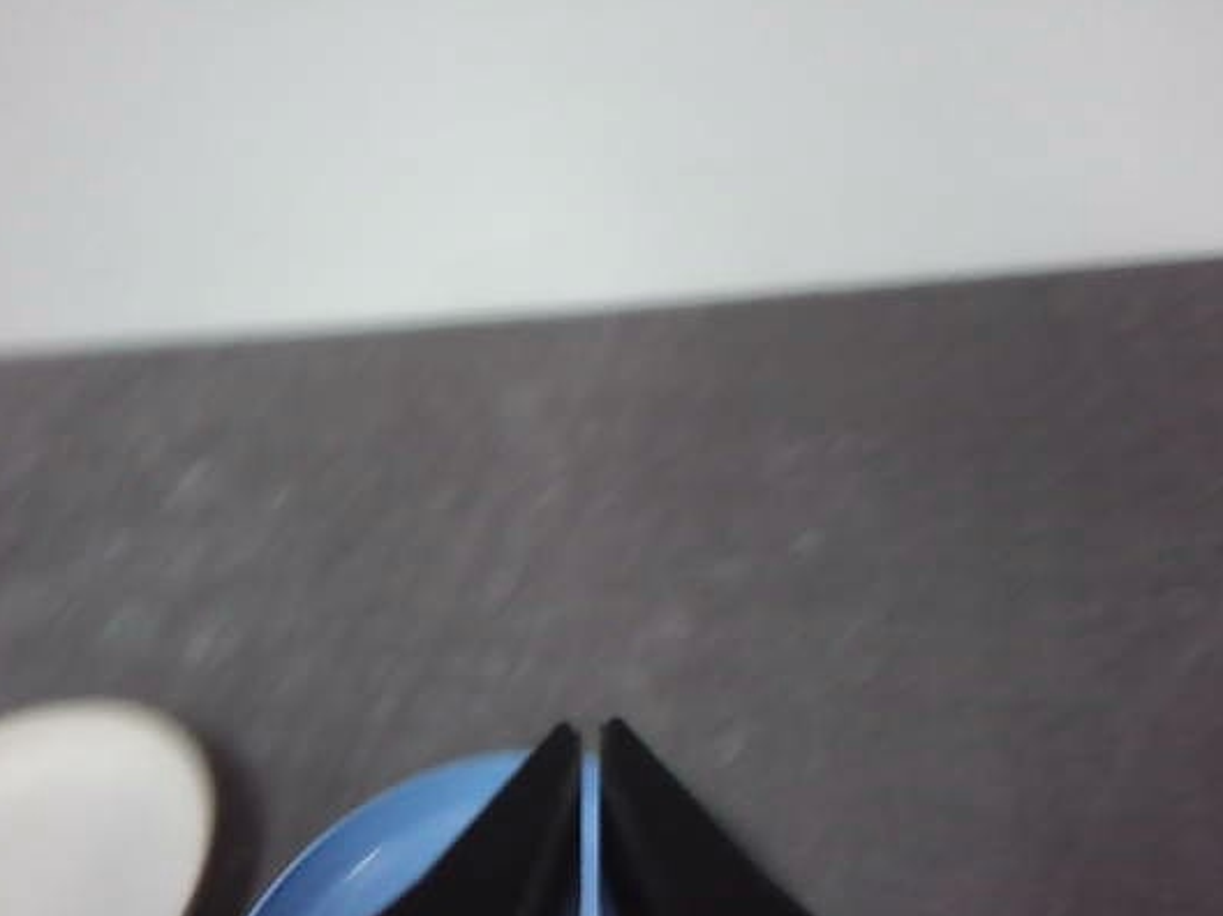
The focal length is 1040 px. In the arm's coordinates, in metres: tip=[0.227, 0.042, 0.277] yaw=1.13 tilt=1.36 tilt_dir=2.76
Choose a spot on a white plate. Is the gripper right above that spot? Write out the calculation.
White plate: at (15, 877)
Spot straight below the gripper: below the picture
Error right in the picture ≈ -0.311 m
Error up in the picture ≈ 0.204 m
Picture right, in the arm's axes = (cos(yaw), sin(yaw)) = (cos(1.13), sin(1.13)) = (0.427, 0.904)
Picture up, in the arm's axes = (-sin(yaw), cos(yaw)) = (-0.904, 0.427)
Move = error right · picture right + error up · picture up = -0.311 · (0.427, 0.904) + 0.204 · (-0.904, 0.427) = (-0.317, -0.194) m
Target = tip + move = (0.227, 0.042) + (-0.317, -0.194) = (-0.090, -0.152) m
Distance to move = √((-0.317)² + (-0.194)²) = 0.372 m
Lined up (within 0.02 m)? 0.372 ≥ 0.02, so no
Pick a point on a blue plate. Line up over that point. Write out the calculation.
Blue plate: at (377, 850)
Spot straight below the gripper: below the picture
Error right in the picture ≈ -0.140 m
Error up in the picture ≈ 0.186 m
Picture right, in the arm's axes = (cos(yaw), sin(yaw)) = (cos(1.13), sin(1.13)) = (0.427, 0.904)
Picture up, in the arm's axes = (-sin(yaw), cos(yaw)) = (-0.904, 0.427)
Move = error right · picture right + error up · picture up = -0.140 · (0.427, 0.904) + 0.186 · (-0.904, 0.427) = (-0.228, -0.047) m
Target = tip + move = (0.227, 0.042) + (-0.228, -0.047) = (-0.001, -0.005) m
Distance to move = √((-0.228)² + (-0.047)²) = 0.233 m
Lined up already (within 0.02 m)? 0.233 ≥ 0.02, so no
